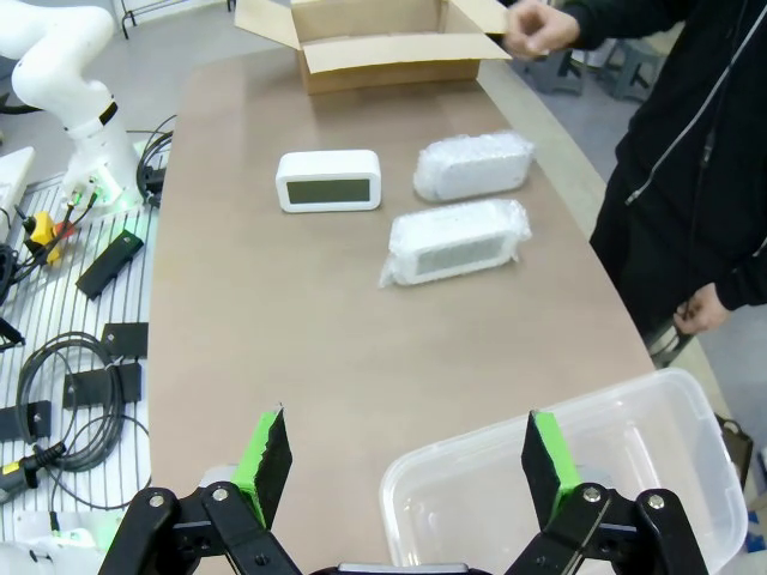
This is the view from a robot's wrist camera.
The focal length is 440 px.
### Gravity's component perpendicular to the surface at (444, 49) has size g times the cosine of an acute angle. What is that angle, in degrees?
Around 3 degrees

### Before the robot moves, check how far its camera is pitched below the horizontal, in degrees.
Around 56 degrees

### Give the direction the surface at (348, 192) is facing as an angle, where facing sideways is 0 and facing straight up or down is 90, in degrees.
Around 0 degrees

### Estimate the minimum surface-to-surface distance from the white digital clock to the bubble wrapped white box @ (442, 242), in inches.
Around 3.3 inches

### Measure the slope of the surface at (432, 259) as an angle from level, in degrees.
Around 89 degrees

